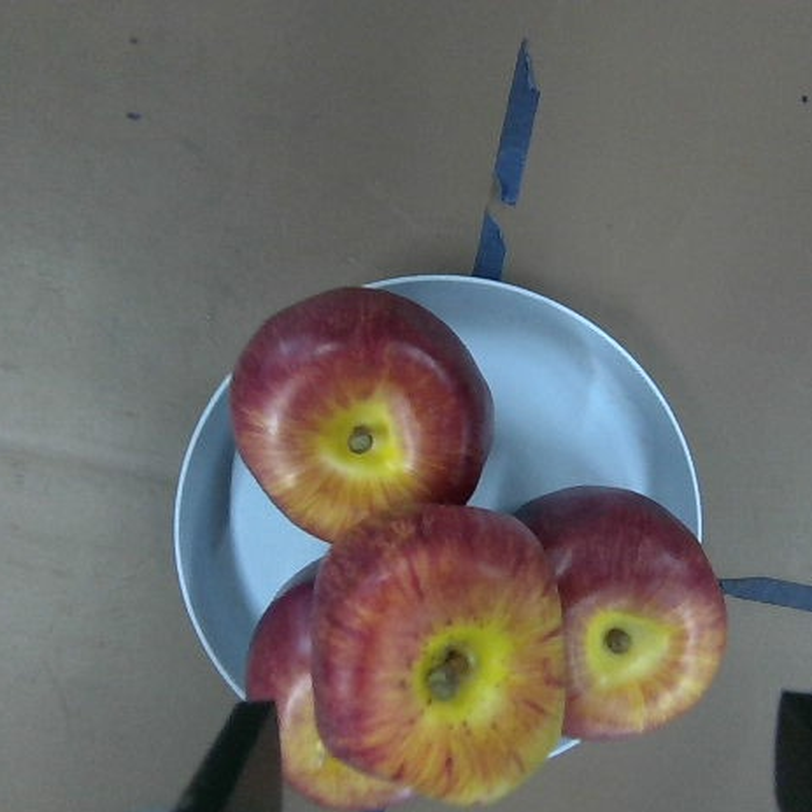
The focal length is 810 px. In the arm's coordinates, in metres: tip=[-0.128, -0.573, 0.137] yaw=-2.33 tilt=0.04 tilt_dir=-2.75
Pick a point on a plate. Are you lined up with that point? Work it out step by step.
Plate: pixel (583, 420)
Spot straight below the gripper: (515, 678)
Error right in the picture ≈ 0.036 m
Error up in the picture ≈ 0.042 m
Picture right, in the arm's axes = (cos(yaw), sin(yaw)) = (cos(-2.33), sin(-2.33)) = (-0.688, -0.725)
Picture up, in the arm's axes = (-sin(yaw), cos(yaw)) = (0.725, -0.688)
Move = error right × picture right + error up × picture up = 0.036 × (-0.688, -0.725) + 0.042 × (0.725, -0.688) = (0.006, -0.055) m
New position = tip + move = (-0.128, -0.573) + (0.006, -0.055) = (-0.122, -0.628) m
Length of the move = √(0.006² + (-0.055)²) = 0.055 m
Lined up (within 0.02 m)? 0.055 ≥ 0.02, so no
